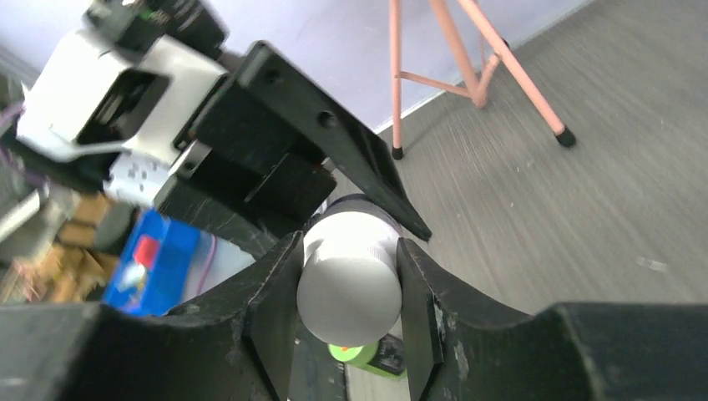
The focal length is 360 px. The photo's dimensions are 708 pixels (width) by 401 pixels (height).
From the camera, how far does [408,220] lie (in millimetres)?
188

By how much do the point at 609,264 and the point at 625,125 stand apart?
18.5cm

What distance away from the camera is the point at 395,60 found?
1.706ft

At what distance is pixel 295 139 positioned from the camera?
21.0 centimetres

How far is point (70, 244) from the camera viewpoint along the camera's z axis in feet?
7.62

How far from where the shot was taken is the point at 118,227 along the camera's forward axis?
174.8cm

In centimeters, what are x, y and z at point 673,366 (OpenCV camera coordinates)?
(2.7, 1.4, 3.1)

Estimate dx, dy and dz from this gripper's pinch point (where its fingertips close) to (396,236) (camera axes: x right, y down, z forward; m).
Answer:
(0.020, -0.002, 0.007)

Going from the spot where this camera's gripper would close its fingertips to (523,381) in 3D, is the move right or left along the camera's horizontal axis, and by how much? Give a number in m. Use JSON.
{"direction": "right", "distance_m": 0.025}

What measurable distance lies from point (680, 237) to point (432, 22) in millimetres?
514

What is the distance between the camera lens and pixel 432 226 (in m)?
0.53

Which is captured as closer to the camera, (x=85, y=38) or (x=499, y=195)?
(x=85, y=38)

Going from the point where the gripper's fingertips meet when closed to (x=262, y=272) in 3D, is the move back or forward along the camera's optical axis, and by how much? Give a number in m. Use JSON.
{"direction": "back", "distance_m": 0.049}

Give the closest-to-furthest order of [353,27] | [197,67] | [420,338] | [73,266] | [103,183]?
1. [420,338]
2. [197,67]
3. [103,183]
4. [353,27]
5. [73,266]

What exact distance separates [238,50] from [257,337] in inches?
27.23

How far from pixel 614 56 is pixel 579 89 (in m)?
0.07

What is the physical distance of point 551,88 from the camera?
53.5cm

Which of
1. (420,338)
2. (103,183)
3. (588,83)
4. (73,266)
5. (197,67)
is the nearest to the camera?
(420,338)

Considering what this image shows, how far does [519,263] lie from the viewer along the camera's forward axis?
0.43 m

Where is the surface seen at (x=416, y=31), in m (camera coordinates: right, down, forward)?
(0.112, -0.319, 0.672)

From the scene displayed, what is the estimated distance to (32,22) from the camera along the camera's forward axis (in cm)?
58.8

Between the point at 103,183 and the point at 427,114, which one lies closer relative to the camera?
the point at 103,183

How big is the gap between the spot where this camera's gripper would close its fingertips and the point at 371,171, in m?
0.05

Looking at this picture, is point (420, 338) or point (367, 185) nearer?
point (420, 338)

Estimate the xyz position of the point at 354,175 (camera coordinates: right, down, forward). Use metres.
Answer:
(-0.001, -0.013, 0.185)

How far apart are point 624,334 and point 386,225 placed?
0.410ft

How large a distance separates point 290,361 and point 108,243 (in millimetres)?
1987
